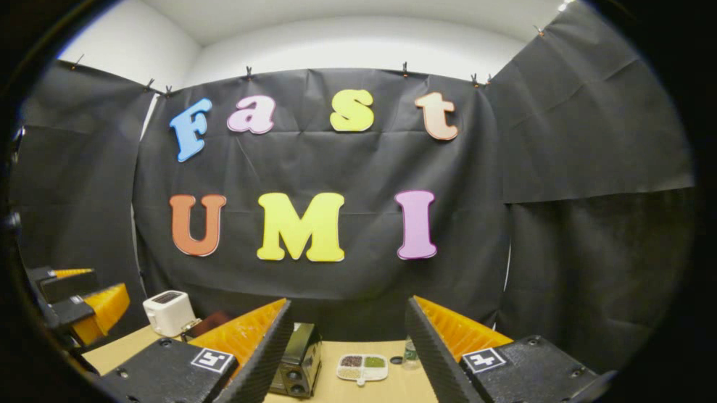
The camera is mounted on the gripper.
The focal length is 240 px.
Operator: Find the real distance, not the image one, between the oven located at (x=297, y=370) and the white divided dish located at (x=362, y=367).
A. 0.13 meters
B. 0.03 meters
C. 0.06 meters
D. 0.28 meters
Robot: D
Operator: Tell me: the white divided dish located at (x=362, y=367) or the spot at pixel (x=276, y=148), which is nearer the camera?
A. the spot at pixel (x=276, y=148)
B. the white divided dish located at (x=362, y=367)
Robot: B
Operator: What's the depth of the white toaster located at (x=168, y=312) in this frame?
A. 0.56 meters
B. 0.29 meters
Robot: A
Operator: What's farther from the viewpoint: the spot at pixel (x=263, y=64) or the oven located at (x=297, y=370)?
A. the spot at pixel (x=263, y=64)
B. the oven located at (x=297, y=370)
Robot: A
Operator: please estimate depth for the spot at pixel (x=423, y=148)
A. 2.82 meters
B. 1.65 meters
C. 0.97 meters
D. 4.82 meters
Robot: C
